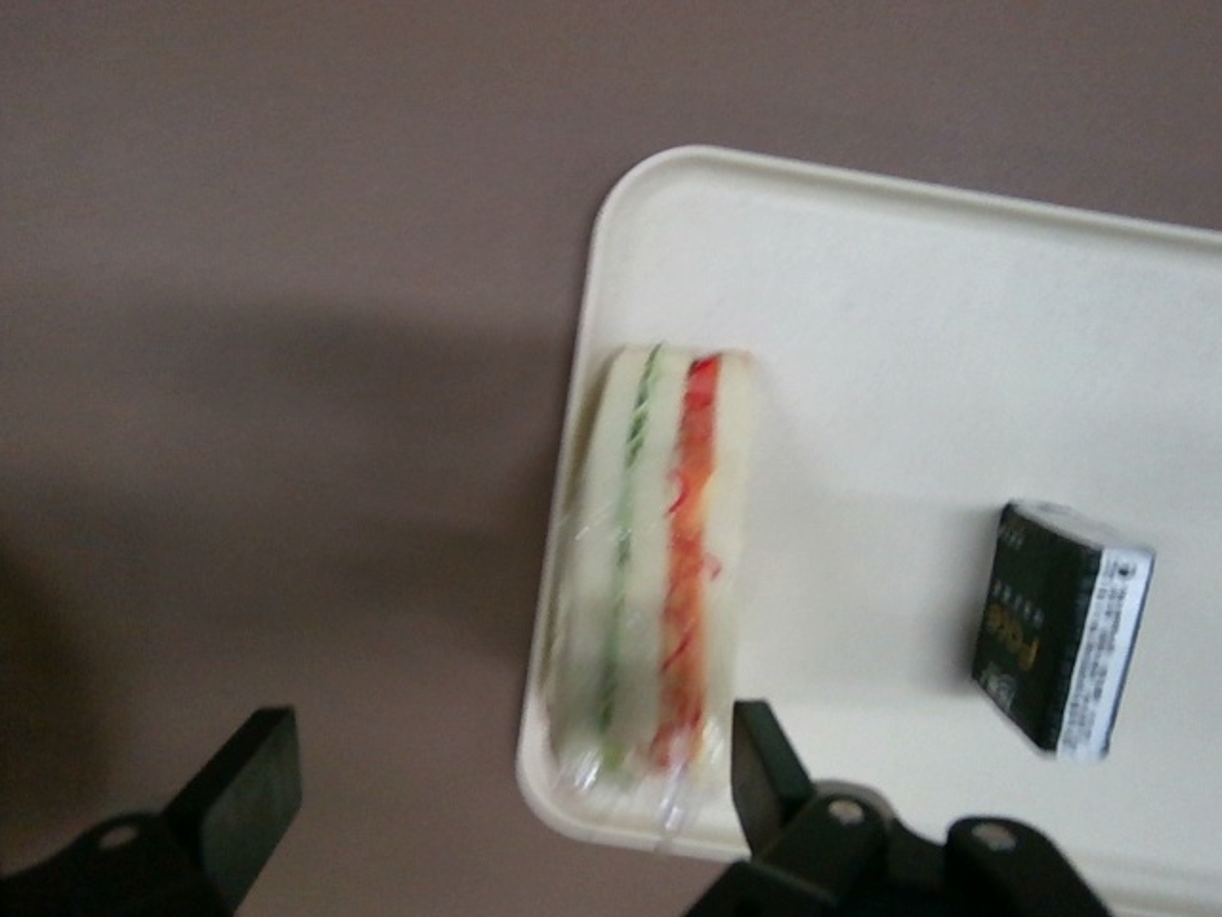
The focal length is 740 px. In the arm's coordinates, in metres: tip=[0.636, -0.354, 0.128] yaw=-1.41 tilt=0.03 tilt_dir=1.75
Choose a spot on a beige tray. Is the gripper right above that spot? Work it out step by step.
Beige tray: at (917, 325)
Going straight down, the gripper lands at: (580, 609)
Error right in the image ≈ 0.119 m
Error up in the image ≈ 0.084 m
Image right, in the arm's axes = (cos(yaw), sin(yaw)) = (cos(-1.41), sin(-1.41)) = (0.160, -0.987)
Image up, in the arm's axes = (-sin(yaw), cos(yaw)) = (0.987, 0.160)
Move = error right × image right + error up × image up = 0.119 × (0.160, -0.987) + 0.084 × (0.987, 0.160) = (0.102, -0.104) m
Target = tip + move = (0.636, -0.354) + (0.102, -0.104) = (0.738, -0.458) m
Distance to move = √(0.102² + (-0.104)²) = 0.146 m
Lined up (within 0.02 m)? 0.146 ≥ 0.02, so no
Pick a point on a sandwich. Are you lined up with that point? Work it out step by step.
Sandwich: at (659, 572)
Going straight down, the gripper lands at: (580, 609)
Error right in the image ≈ 0.024 m
Error up in the image ≈ 0.011 m
Image right, in the arm's axes = (cos(yaw), sin(yaw)) = (cos(-1.41), sin(-1.41)) = (0.160, -0.987)
Image up, in the arm's axes = (-sin(yaw), cos(yaw)) = (0.987, 0.160)
Move = error right × image right + error up × image up = 0.024 × (0.160, -0.987) + 0.011 × (0.987, 0.160) = (0.015, -0.022) m
Target = tip + move = (0.636, -0.354) + (0.015, -0.022) = (0.651, -0.376) m
Distance to move = √(0.015² + (-0.022)²) = 0.027 m
Lined up (within 0.02 m)? 0.027 ≥ 0.02, so no
